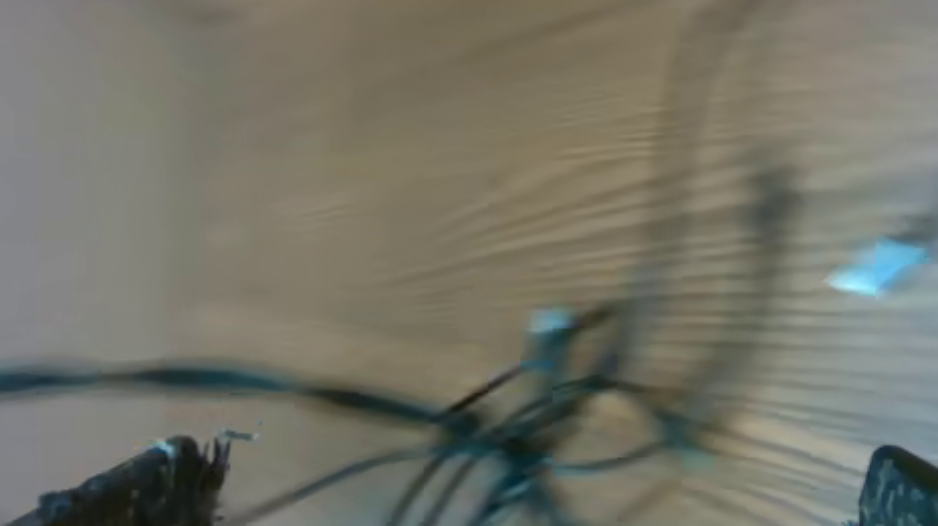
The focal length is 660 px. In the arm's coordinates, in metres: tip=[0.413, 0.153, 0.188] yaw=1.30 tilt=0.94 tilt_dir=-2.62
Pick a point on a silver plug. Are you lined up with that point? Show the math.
Silver plug: at (886, 265)
Spot straight below the gripper: (933, 405)
Offset right in the image ≈ -0.012 m
Offset up in the image ≈ 0.052 m
Image right, in the arm's axes = (cos(yaw), sin(yaw)) = (cos(1.30), sin(1.30)) = (0.267, 0.964)
Image up, in the arm's axes = (-sin(yaw), cos(yaw)) = (-0.964, 0.267)
Move = offset right × image right + offset up × image up = -0.012 × (0.267, 0.964) + 0.052 × (-0.964, 0.267) = (-0.053, 0.002) m
Goal = tip + move = (0.413, 0.153) + (-0.053, 0.002) = (0.360, 0.155) m
Distance to move = √((-0.053)² + 0.002²) = 0.053 m
Lined up (within 0.02 m)? 0.053 ≥ 0.02, so no
